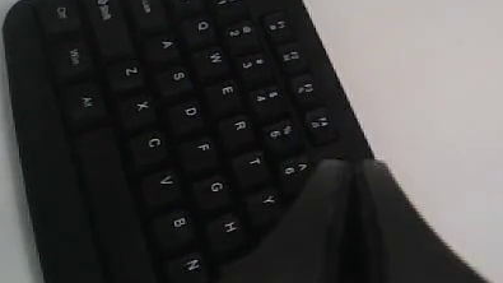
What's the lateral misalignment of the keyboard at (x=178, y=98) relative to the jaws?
7.7 cm left

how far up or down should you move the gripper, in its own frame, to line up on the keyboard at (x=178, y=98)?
4.4 cm down

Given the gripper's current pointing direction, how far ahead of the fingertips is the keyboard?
17.0 cm

